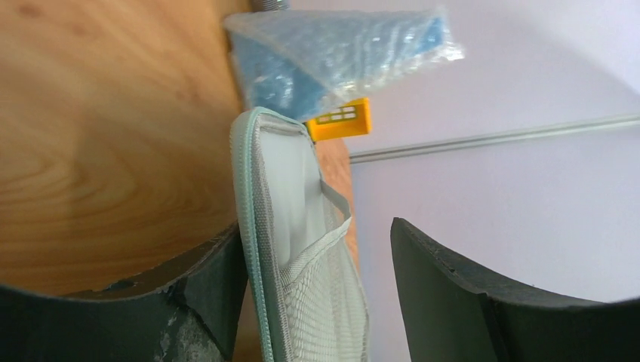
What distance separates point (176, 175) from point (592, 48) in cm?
102.3

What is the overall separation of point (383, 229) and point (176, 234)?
2.897 feet

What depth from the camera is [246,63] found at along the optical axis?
0.307 metres

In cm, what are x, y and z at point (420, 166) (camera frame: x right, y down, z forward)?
(30.9, -5.9, 106.4)

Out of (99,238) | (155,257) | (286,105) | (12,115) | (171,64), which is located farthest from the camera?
(286,105)

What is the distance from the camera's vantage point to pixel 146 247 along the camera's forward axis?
0.181 metres

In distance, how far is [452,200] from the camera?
39.93 inches

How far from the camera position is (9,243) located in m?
0.119

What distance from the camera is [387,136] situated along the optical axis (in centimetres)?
102.6

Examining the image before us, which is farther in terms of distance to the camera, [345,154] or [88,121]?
[345,154]

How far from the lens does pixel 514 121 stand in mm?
1006

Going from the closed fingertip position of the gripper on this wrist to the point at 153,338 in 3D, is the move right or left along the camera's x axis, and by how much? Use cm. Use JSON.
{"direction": "left", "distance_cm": 3.1}

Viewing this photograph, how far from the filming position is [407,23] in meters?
0.303

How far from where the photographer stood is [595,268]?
34.74 inches

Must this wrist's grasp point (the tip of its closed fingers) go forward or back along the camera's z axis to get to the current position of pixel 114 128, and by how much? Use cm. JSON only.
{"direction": "forward", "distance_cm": 2.1}

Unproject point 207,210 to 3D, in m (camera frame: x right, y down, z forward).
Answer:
(-0.089, 0.019, 0.246)

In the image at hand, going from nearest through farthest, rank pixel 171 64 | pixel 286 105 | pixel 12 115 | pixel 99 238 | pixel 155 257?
pixel 12 115 → pixel 99 238 → pixel 155 257 → pixel 171 64 → pixel 286 105

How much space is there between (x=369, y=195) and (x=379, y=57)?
31.02 inches

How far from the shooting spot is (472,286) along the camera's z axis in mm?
74

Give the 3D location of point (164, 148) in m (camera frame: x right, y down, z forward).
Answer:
(-0.103, -0.023, 0.207)

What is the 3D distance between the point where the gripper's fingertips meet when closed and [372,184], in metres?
0.948

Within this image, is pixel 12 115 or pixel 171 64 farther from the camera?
pixel 171 64

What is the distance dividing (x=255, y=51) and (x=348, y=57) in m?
0.087

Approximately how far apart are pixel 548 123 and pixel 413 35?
36.79 inches

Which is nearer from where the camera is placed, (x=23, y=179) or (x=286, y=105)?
(x=23, y=179)

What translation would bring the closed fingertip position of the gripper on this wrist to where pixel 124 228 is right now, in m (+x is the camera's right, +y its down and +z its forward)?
(-0.104, 0.006, 0.020)

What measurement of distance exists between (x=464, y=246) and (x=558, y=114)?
0.499 meters
